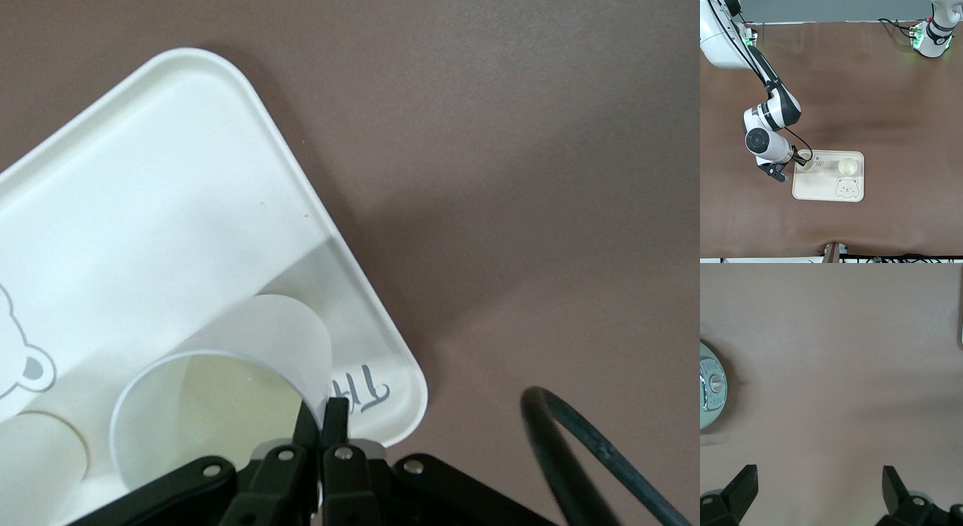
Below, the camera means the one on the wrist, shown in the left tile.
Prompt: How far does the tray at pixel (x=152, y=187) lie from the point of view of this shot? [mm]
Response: It's roughly 210 mm from the lens.

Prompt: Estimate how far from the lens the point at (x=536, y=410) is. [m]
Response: Approximately 0.12 m.

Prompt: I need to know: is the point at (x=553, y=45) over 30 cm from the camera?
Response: No.

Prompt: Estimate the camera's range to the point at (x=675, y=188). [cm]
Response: I'd estimate 19 cm.

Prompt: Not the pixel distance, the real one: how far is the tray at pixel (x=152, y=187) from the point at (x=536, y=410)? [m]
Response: 0.19 m

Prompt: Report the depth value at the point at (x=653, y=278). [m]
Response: Estimated at 0.21 m.

